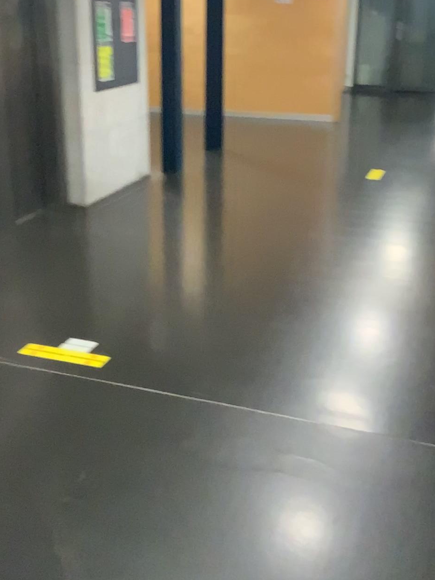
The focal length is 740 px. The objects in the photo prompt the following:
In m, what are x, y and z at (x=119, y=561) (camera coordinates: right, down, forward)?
(-0.27, 0.75, 2.11)

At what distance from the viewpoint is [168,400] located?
2940 millimetres

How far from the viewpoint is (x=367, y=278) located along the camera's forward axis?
418cm

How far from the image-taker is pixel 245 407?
2.90 m

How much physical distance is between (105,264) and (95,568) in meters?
2.48

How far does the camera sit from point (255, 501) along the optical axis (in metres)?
2.36

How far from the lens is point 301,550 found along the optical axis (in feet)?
7.09

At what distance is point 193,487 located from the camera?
2.42 meters

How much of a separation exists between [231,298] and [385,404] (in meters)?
1.19

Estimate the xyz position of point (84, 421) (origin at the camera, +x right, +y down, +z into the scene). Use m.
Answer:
(-0.49, 0.48, 2.78)

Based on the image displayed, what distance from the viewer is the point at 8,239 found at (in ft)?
15.4

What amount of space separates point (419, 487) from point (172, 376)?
1.11 m

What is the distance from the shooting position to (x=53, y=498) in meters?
2.36

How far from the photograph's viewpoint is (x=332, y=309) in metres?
3.76

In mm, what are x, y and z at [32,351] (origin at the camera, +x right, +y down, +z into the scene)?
(-813, 269, 3278)
